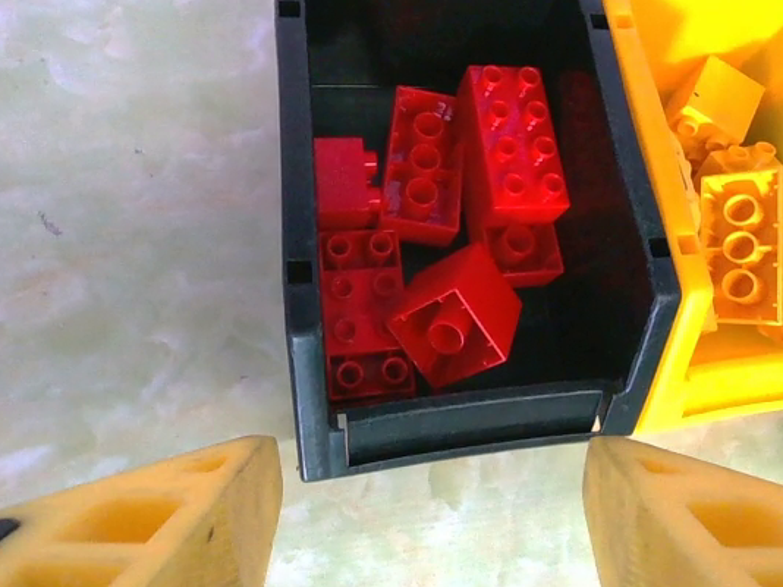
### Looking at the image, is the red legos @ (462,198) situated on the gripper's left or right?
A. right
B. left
A

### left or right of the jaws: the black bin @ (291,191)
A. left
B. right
A

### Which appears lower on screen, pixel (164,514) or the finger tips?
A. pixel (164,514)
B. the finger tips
A

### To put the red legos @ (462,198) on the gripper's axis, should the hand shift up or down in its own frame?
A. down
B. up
A

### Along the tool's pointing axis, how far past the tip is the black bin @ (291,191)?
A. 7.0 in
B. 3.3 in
B

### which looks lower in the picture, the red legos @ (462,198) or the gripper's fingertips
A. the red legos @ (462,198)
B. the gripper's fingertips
B

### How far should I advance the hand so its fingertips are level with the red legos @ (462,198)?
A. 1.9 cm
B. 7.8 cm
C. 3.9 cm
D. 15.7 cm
D

